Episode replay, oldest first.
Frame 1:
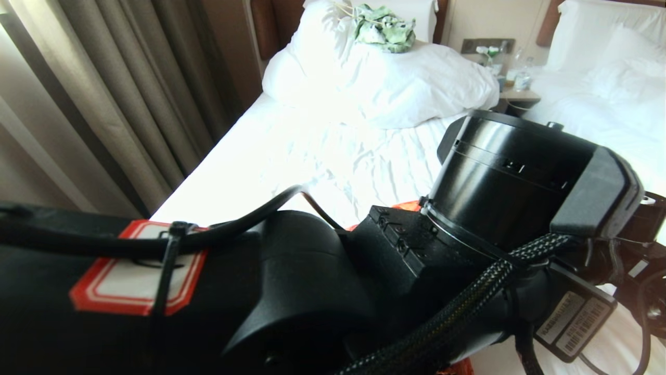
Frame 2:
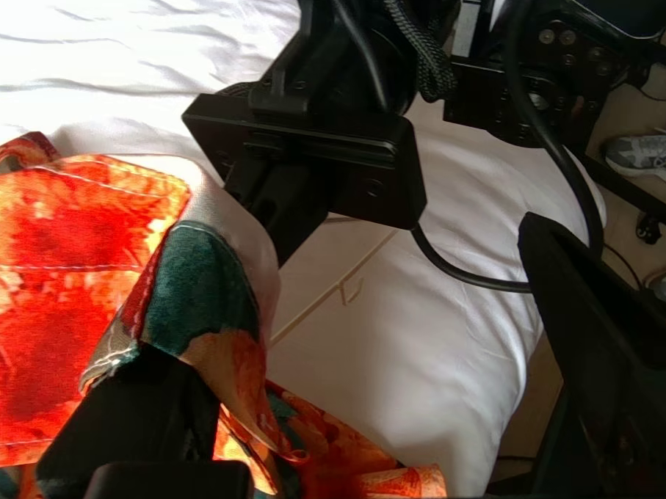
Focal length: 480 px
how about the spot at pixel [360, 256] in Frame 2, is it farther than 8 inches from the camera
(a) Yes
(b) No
a
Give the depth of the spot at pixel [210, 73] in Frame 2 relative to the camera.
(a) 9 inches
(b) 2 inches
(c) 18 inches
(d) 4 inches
c
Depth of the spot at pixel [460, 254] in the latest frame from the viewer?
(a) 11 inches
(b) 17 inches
b
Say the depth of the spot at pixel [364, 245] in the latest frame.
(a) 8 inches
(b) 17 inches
b
